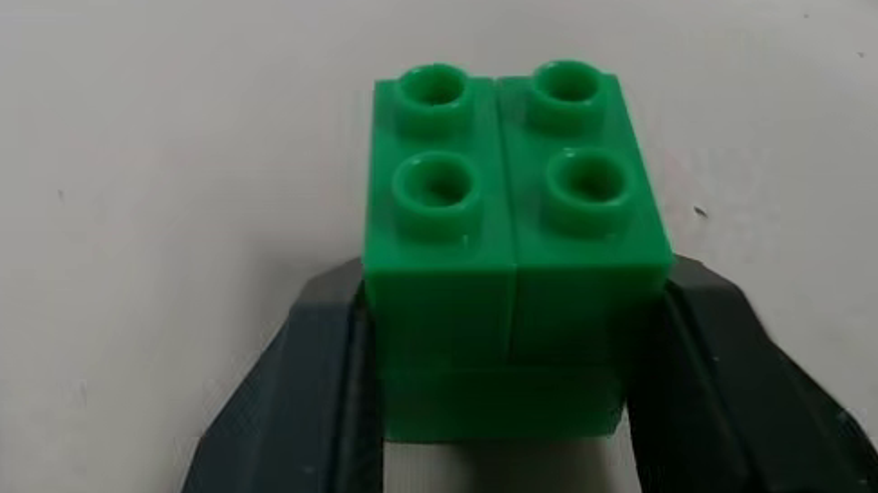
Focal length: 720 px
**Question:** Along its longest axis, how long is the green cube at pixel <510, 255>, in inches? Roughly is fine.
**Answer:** around 2 in

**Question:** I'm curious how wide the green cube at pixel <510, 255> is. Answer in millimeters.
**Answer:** around 32 mm

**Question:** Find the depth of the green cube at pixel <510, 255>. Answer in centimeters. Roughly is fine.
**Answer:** around 7 cm

